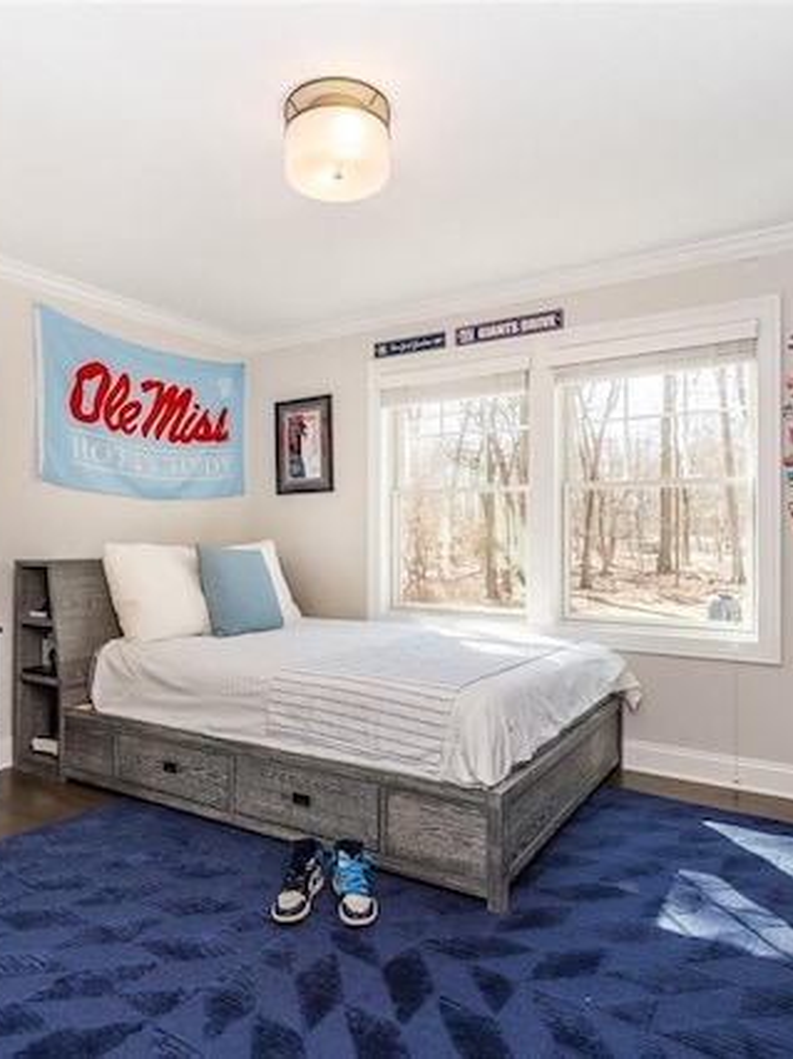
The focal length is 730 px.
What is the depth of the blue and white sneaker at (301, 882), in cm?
225.6
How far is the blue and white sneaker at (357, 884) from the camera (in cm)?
221.3
